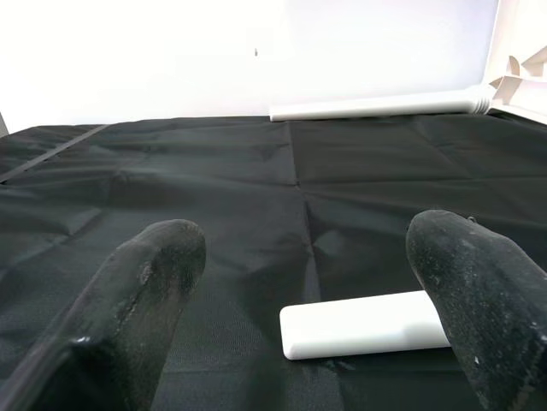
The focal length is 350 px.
**I want to know how far the spot at pixel (89, 166) is from the camera.**
About 459 millimeters from the camera.

**Tell me the distance from the viewpoint to the spot at pixel (36, 239).**
The camera is 278 millimeters from the spot at pixel (36, 239).

**Please tell me the depth of the spot at pixel (67, 272) as seen from the camera.**
The spot at pixel (67, 272) sits about 235 millimeters away.

**Straight-line distance, the spot at pixel (36, 239) to the spot at pixel (51, 202)?**
Around 83 millimeters.

**Report the point-to-point distance between the spot at pixel (357, 270) and the spot at pixel (67, 272).**
About 196 millimeters, straight-line.

